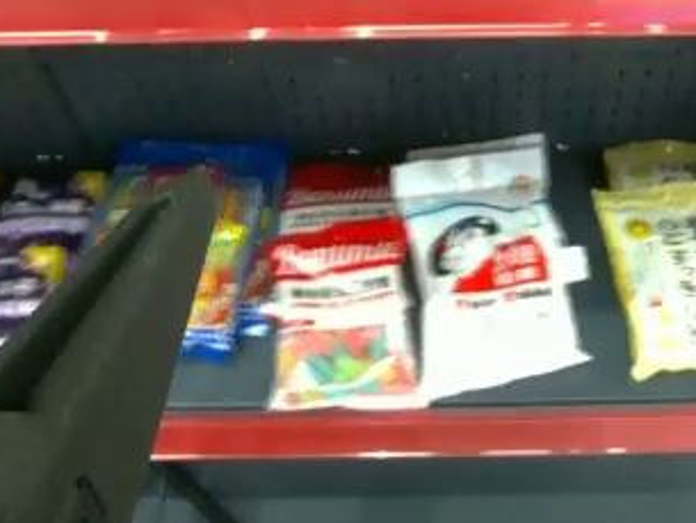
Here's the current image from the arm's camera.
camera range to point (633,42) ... 66.7 cm
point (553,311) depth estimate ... 62.6 cm
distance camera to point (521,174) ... 68.7 cm
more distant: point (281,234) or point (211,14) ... point (281,234)
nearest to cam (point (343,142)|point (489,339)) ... point (489,339)
